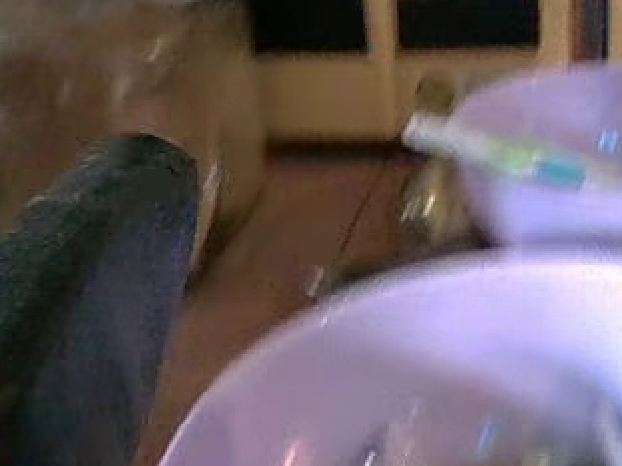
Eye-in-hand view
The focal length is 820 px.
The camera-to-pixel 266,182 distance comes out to 16.1 inches.
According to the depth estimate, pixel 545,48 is 14.5 inches from the camera.
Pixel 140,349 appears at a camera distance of 3.4 inches.
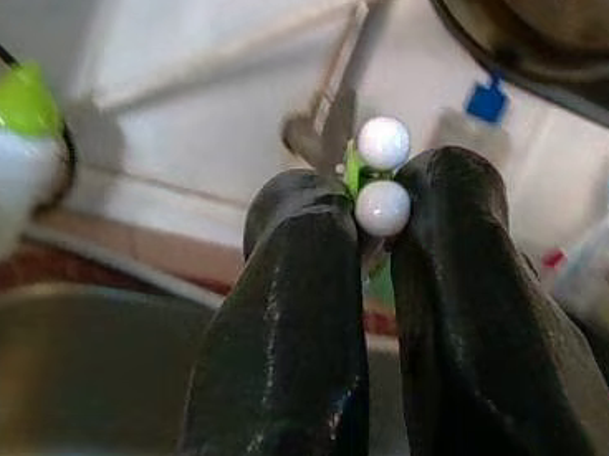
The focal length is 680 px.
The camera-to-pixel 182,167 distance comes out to 19.8 inches.
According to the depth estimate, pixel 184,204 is 20.3 inches from the camera.
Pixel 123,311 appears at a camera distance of 17.0 inches.
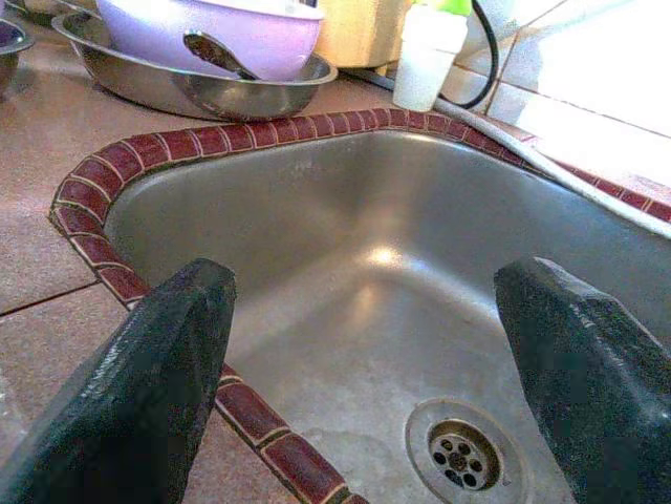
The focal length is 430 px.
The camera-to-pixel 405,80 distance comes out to 14.5 inches.
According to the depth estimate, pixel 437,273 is 15.8 inches from the camera.
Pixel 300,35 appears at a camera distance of 9.9 inches.
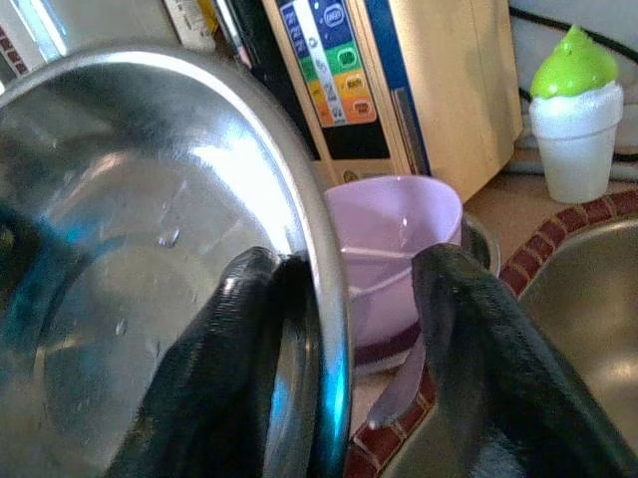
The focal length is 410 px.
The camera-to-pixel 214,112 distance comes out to 4.3 inches.
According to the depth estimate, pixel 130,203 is 5.6 inches from the camera.
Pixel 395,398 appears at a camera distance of 5.6 inches.
